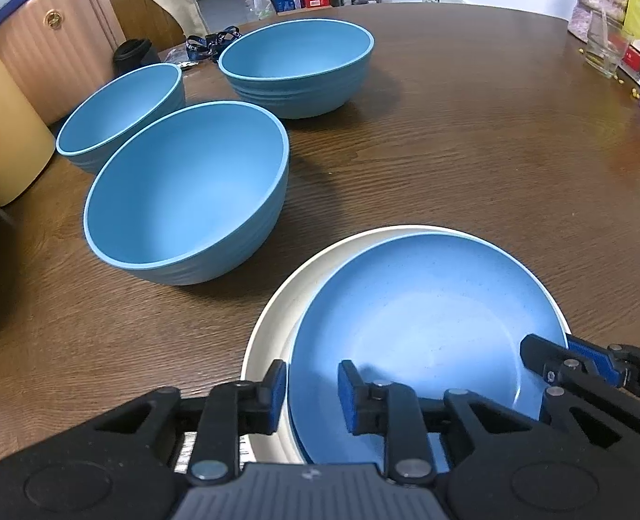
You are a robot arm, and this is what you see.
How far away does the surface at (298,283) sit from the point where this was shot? 0.206m
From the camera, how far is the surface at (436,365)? 0.167m
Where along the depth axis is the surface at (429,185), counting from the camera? 0.271m
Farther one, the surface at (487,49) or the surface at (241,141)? the surface at (487,49)
